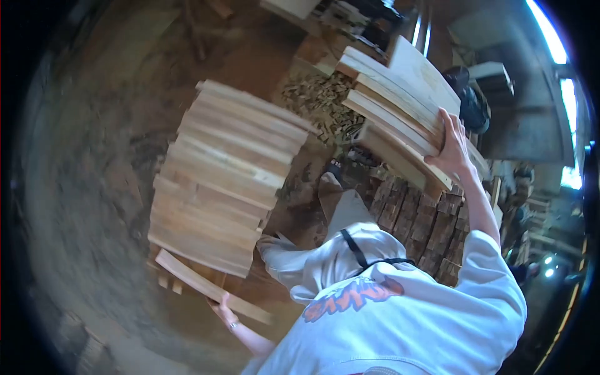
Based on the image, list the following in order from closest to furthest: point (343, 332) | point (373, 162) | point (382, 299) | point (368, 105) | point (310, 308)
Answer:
point (343, 332)
point (382, 299)
point (310, 308)
point (368, 105)
point (373, 162)

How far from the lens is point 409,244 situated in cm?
90.5

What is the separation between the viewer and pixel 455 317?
0.417ft

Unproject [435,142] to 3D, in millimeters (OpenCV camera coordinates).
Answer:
(299, -109, 355)

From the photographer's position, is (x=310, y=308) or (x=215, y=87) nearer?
(x=310, y=308)

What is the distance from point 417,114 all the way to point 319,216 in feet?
3.589

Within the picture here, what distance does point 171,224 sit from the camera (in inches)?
24.01

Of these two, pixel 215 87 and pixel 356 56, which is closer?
pixel 356 56

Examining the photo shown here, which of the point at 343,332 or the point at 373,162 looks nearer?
the point at 343,332

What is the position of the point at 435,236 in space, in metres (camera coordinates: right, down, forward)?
(0.626, 0.224, 0.740)

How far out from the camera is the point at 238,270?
713mm

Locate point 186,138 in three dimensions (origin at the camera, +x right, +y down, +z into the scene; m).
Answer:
(-0.449, -0.195, 0.611)

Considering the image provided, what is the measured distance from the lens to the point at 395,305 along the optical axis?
0.665 feet

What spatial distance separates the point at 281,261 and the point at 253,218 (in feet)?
0.680

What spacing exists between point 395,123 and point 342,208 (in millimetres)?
485

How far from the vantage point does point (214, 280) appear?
2.594ft

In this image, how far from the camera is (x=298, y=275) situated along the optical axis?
1.893ft

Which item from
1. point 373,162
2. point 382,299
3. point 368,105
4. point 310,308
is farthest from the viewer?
point 373,162

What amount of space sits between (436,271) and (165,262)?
1.061m

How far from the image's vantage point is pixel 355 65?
0.318 m

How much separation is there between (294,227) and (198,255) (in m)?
0.758

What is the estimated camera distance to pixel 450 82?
708 mm

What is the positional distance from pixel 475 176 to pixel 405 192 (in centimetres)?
76.7
